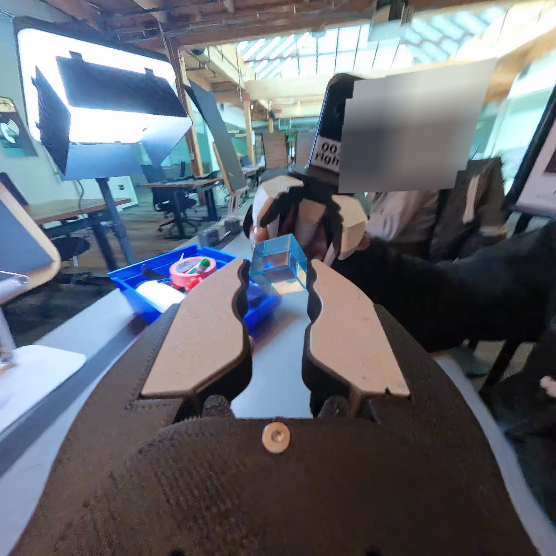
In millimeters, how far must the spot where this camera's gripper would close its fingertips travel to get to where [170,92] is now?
467

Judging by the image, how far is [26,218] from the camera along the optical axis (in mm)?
369

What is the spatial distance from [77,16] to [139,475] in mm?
6450

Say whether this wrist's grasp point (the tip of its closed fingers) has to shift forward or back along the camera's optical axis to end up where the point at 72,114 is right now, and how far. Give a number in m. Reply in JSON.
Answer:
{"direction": "forward", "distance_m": 0.191}

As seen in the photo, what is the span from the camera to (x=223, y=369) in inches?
2.68

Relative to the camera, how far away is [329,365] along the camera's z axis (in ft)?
0.228

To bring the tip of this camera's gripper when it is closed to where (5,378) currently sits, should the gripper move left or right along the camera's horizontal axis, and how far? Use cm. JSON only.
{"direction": "left", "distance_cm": 43.5}

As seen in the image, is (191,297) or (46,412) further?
(46,412)

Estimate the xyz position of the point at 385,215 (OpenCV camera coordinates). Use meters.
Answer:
(0.419, -0.247, 0.914)

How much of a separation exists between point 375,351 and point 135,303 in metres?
0.490

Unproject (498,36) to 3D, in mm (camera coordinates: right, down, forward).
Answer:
(3929, -4300, 4161)

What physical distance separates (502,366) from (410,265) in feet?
1.870

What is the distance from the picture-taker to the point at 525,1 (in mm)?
3161

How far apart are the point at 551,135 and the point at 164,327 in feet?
2.687

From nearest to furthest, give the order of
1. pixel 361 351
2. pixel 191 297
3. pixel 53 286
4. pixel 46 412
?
1. pixel 361 351
2. pixel 191 297
3. pixel 46 412
4. pixel 53 286

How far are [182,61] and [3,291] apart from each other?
5931 millimetres

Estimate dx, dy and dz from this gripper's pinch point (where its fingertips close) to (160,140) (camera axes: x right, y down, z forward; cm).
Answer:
(-27.8, -31.7, 40.9)

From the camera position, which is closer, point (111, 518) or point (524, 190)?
point (111, 518)

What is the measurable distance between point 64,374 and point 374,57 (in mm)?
6872

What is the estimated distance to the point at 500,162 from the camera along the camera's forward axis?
0.814 m

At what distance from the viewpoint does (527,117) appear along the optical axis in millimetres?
4344

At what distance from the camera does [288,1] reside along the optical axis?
3703 millimetres

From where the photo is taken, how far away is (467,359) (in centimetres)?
43.7

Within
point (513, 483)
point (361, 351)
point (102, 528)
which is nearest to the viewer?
point (102, 528)

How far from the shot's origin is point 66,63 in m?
0.321

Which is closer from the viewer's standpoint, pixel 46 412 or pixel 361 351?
pixel 361 351

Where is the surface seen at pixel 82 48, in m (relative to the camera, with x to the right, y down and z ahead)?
(-0.279, -0.329, 0.334)
